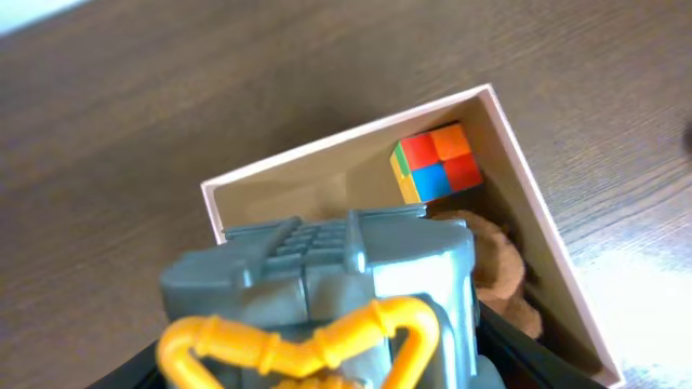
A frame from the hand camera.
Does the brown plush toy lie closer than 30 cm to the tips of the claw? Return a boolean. True
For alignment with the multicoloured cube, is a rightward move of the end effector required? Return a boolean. True
